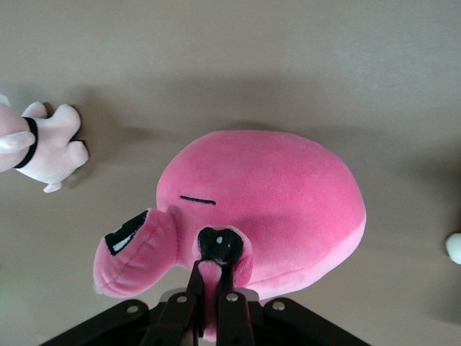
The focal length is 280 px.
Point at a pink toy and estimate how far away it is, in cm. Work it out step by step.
Pixel: (272, 189)
Opposite edges: (101, 242), (360, 192)
Size in pixels = √((360 - 101)² + (242 - 192)²) = 264 px
Physical size ≈ 19.1 cm
Distance = focal length × physical size / size in pixels = 280 × 19.1 / 264 = 20.3 cm
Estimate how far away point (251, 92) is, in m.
0.35
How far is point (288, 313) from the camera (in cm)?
10.3
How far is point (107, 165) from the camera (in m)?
0.45
